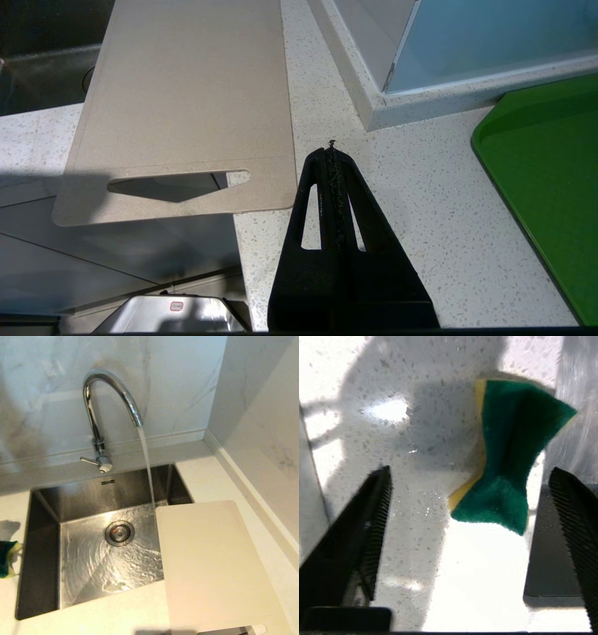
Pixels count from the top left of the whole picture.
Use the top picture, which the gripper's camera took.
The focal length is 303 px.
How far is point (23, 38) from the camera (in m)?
0.666
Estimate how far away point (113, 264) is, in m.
0.696
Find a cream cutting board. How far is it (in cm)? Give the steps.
Position in the image: (186, 93)
Edge pixels: (80, 114), (289, 97)
Span in the image = sqrt((289 - 80)^2 + (114 - 97)^2) = 210 px
True span: about 25.6 cm
Distance = focal length * true span / span in the image = 303 * 25.6 / 210 = 36.9 cm
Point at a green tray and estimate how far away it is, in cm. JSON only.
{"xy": [551, 164], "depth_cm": 35.2}
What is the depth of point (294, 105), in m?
0.382
